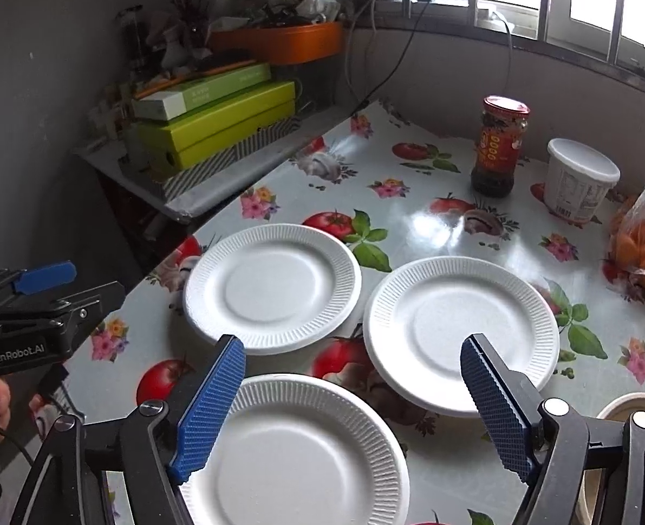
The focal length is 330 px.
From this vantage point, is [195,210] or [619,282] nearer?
[619,282]

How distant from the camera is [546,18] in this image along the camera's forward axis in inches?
14.33

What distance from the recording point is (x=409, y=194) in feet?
1.437

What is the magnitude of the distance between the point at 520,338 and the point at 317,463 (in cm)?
19.8

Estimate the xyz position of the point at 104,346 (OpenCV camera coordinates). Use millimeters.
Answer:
(-235, 91, 293)

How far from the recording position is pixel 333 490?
191mm

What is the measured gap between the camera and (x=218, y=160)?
528 millimetres

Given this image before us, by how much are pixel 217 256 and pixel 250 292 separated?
0.063 meters

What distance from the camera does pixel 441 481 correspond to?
7.35 inches

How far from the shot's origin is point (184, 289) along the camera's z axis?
0.314 m

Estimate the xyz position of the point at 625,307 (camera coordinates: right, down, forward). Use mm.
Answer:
(340, 56, 258)

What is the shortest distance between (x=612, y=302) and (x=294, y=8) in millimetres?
719

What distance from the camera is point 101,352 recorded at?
288 mm

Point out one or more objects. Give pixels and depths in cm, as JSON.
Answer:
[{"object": "white tub", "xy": [579, 185], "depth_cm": 33.1}, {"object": "sauce jar", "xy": [500, 147], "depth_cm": 37.1}]

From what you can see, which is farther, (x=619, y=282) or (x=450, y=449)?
(x=619, y=282)

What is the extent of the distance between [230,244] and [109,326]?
0.557 ft

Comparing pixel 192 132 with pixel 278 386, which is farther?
pixel 192 132

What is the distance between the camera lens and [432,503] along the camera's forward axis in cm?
17.6
